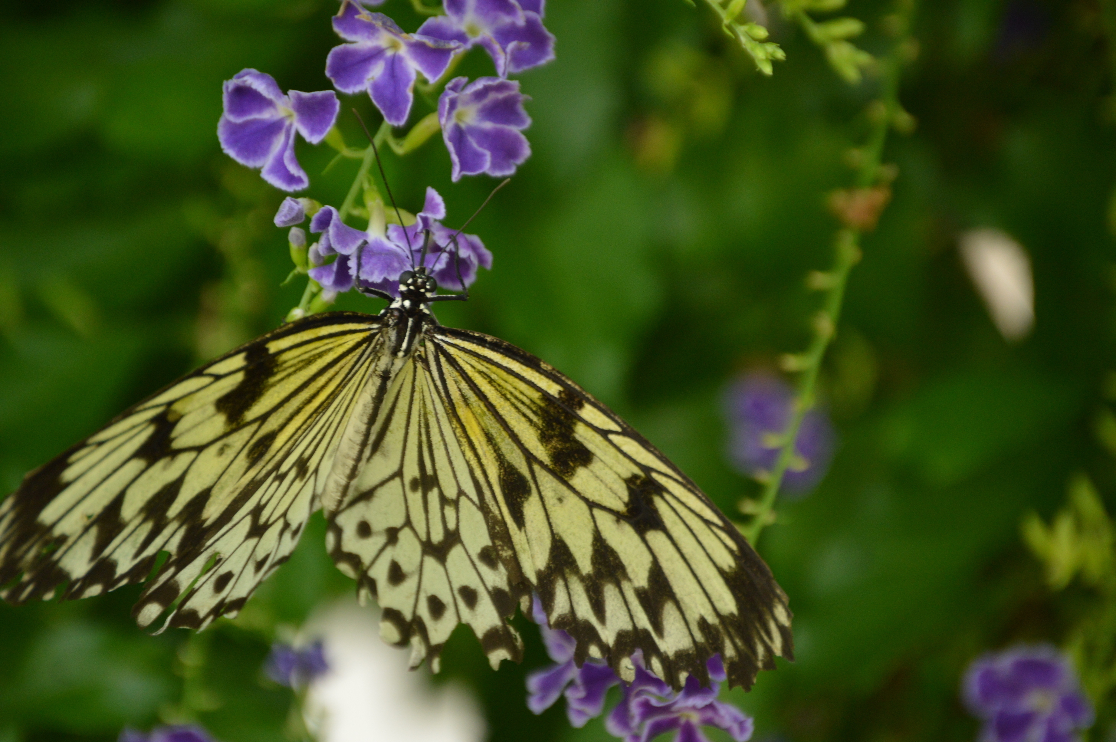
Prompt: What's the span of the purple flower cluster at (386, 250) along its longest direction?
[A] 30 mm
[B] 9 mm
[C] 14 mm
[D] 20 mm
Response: [A]

